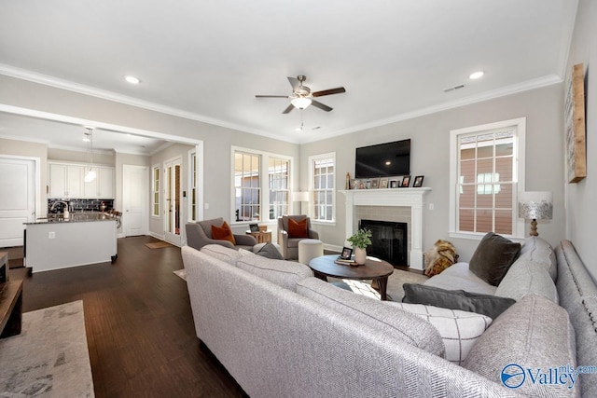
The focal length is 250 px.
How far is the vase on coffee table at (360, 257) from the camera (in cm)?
298.6
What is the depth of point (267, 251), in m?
2.049
